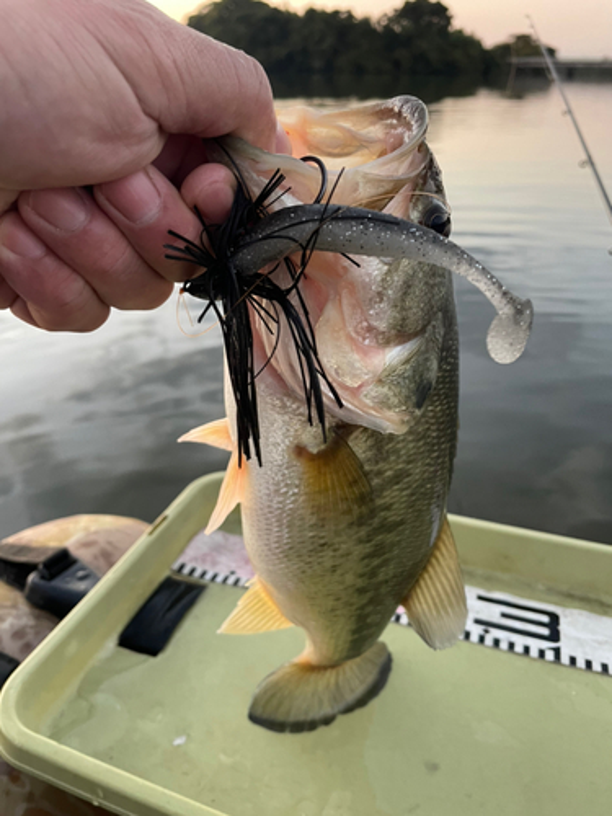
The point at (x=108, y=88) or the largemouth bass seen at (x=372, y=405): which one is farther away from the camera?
largemouth bass seen at (x=372, y=405)

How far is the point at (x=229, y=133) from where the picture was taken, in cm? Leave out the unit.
27.5

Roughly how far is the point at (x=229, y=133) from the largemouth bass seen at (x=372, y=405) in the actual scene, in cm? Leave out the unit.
11.9

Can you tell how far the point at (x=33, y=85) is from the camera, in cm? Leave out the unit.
24.4

